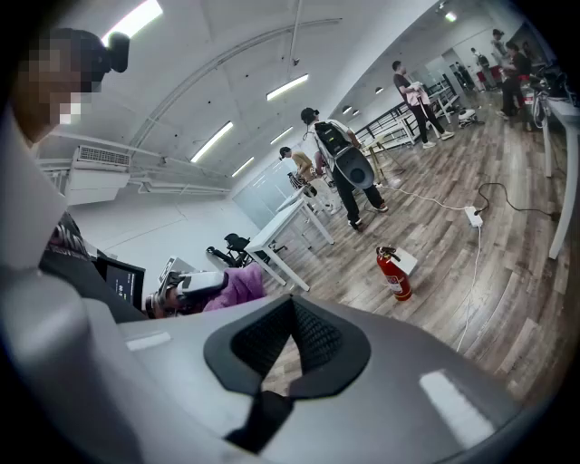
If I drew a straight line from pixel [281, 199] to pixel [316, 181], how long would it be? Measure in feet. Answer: 10.1
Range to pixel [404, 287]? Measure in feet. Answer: 2.1
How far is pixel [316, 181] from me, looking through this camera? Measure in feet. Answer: 8.2
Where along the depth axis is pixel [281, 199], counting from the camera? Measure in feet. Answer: 17.8
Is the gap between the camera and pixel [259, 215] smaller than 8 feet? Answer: no
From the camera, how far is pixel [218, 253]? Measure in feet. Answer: 9.7
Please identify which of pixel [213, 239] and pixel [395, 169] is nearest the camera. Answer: pixel [395, 169]
